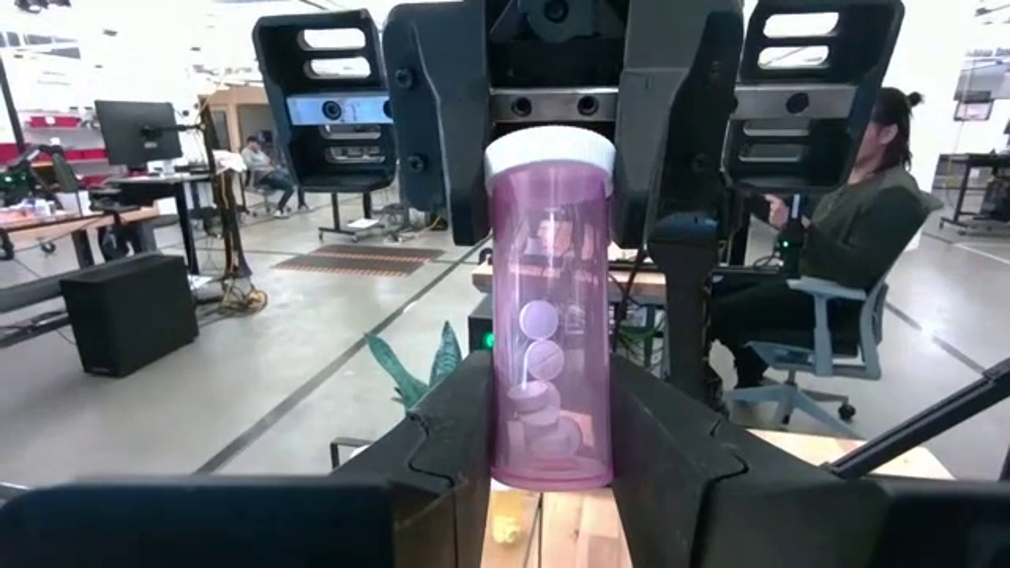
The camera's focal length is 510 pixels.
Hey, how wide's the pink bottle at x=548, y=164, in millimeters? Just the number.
21

